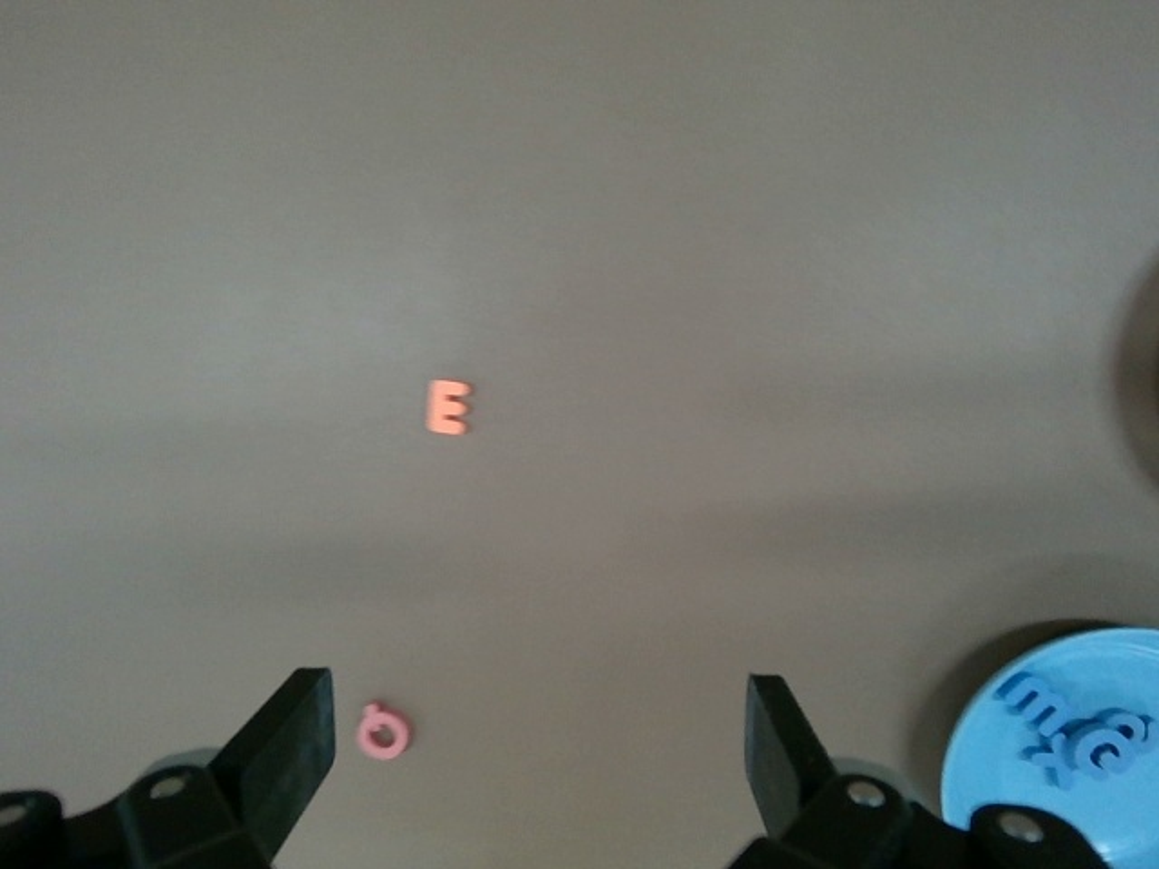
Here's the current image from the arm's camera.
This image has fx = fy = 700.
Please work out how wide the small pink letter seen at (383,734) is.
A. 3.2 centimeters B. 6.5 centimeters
A
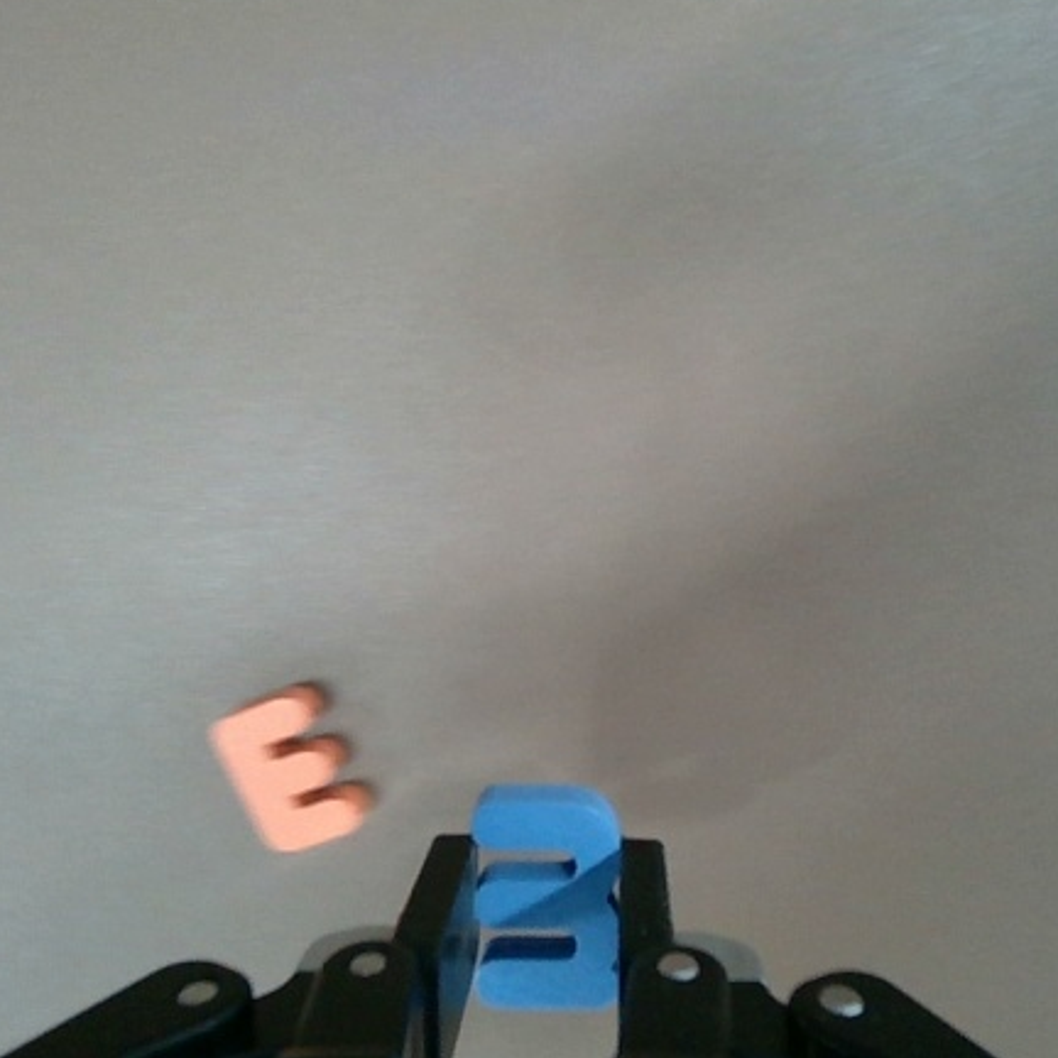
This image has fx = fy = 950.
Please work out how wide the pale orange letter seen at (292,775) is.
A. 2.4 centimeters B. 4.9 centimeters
A
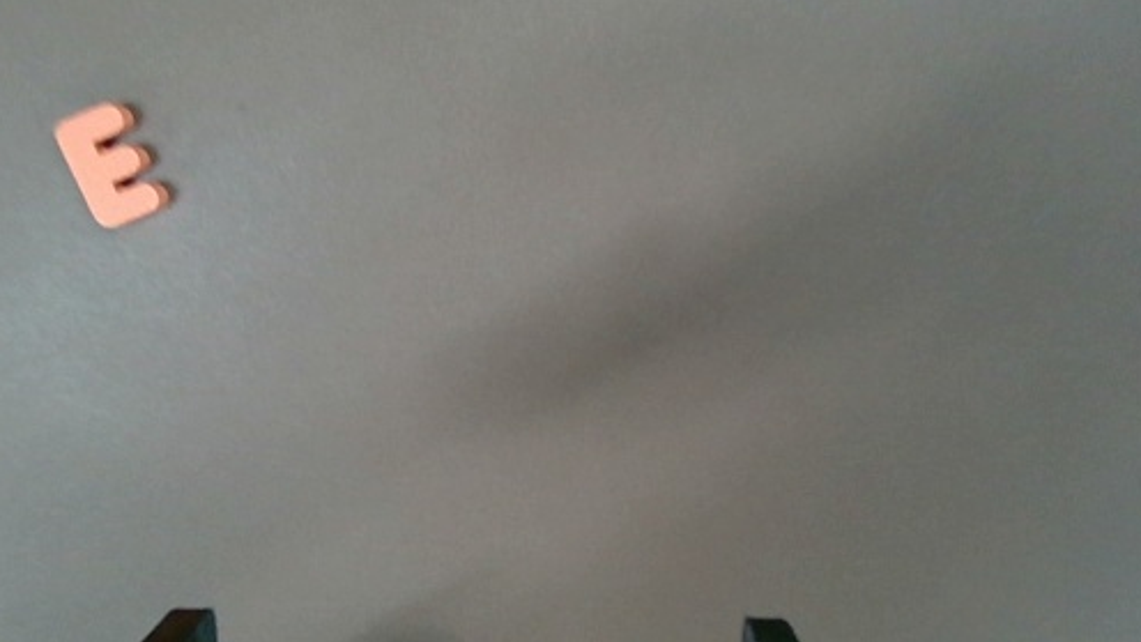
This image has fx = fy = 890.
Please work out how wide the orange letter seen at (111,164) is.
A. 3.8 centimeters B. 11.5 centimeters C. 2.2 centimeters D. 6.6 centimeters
C
